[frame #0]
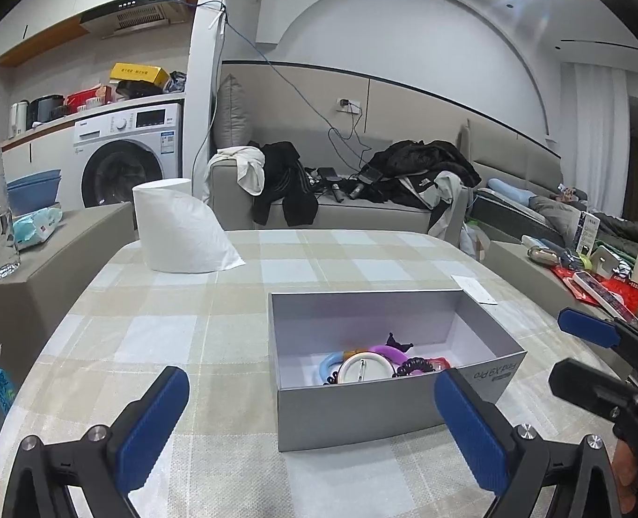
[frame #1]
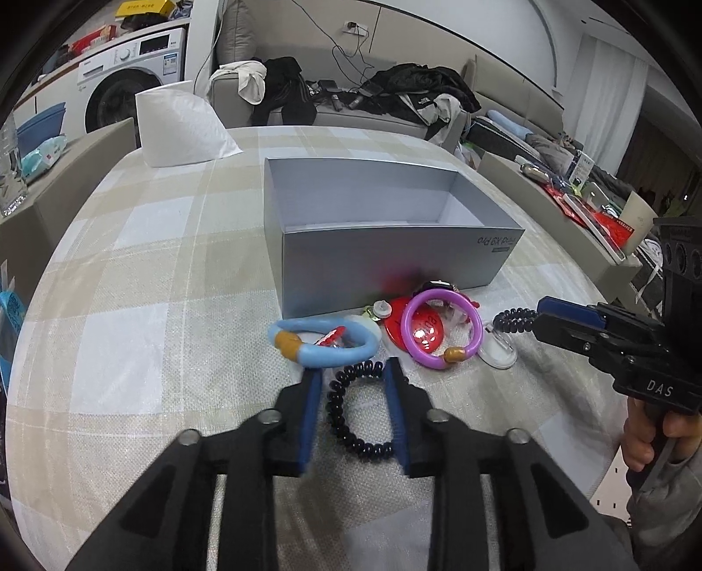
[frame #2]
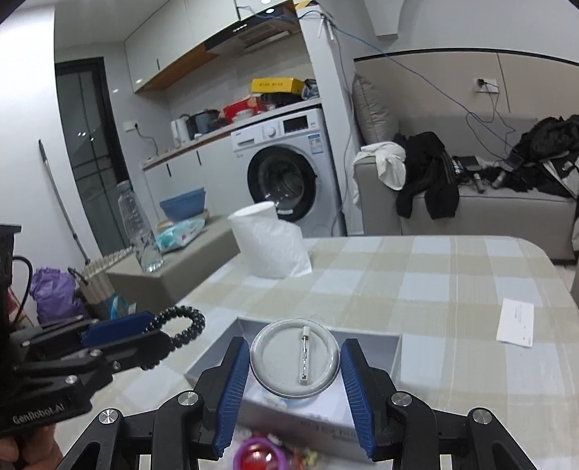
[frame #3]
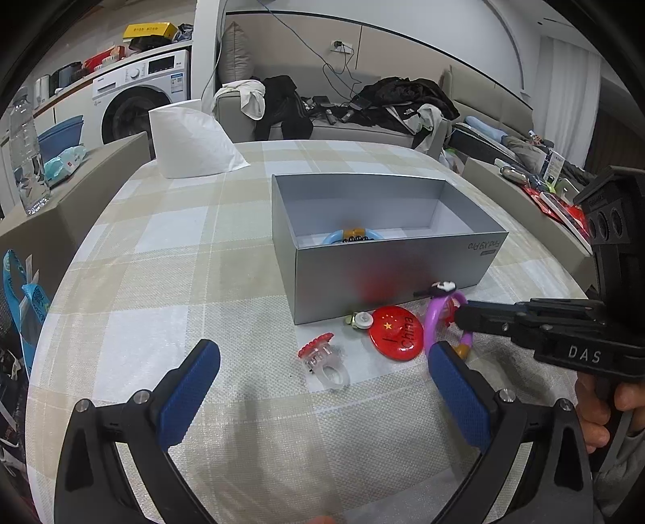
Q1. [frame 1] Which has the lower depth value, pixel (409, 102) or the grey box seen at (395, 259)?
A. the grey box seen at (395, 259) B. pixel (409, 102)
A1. A

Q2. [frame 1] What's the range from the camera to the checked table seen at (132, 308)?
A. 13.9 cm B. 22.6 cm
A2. A

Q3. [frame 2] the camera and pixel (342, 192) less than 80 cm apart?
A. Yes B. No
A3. B

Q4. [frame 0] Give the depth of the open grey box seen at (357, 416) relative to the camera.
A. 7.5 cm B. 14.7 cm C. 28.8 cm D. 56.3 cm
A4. B

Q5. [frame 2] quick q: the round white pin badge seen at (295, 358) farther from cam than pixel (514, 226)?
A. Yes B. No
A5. B

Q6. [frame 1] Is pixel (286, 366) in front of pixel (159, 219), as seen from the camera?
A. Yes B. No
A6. A

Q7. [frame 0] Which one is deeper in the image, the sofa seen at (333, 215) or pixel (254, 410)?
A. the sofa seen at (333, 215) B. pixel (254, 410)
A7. A

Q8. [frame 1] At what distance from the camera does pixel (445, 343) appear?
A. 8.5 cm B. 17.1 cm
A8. B

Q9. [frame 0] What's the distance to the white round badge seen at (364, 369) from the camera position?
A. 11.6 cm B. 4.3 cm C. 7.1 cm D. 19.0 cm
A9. D

